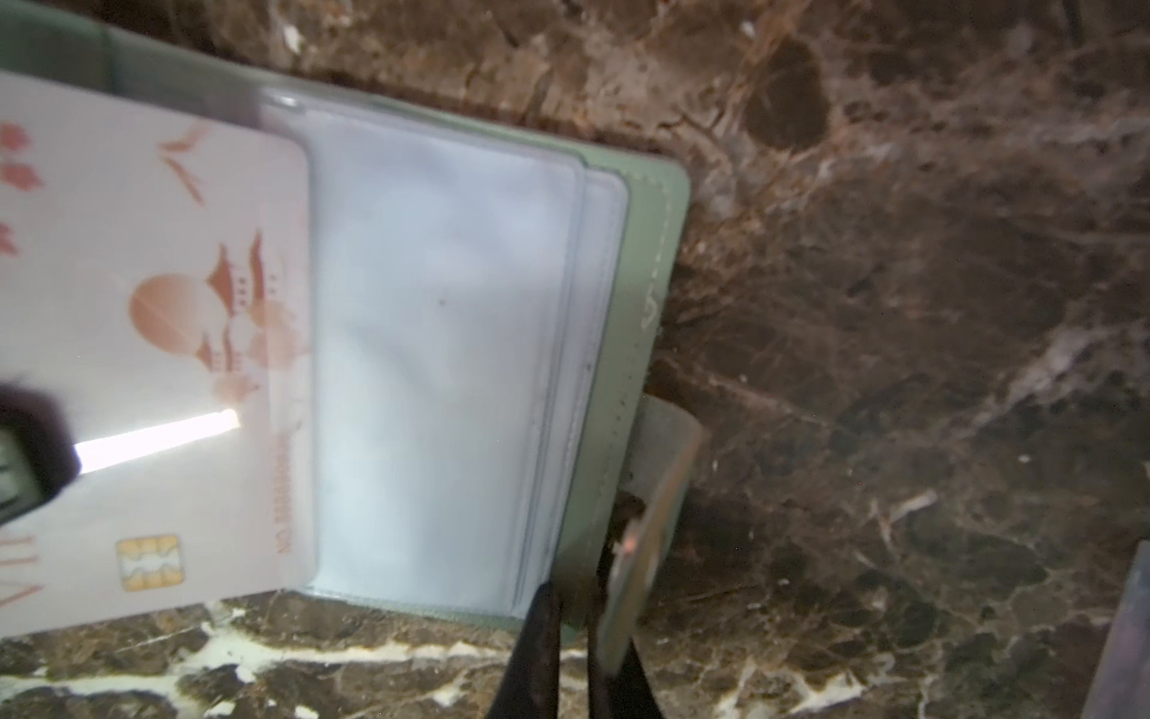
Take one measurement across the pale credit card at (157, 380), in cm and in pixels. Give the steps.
Actual size ≈ 8.7 cm
Edge pixels: (157, 109), (157, 609)
Size in pixels = 609 - 109 = 500 px
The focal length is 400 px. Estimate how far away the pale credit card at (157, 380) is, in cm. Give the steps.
Depth = focal length · actual size / size in pixels = 400 · 8.7 / 500 = 7.0 cm
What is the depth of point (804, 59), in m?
0.07
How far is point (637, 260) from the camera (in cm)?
7.9
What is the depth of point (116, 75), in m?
0.07
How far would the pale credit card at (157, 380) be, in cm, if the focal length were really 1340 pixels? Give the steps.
Depth = focal length · actual size / size in pixels = 1340 · 8.7 / 500 = 23.3 cm
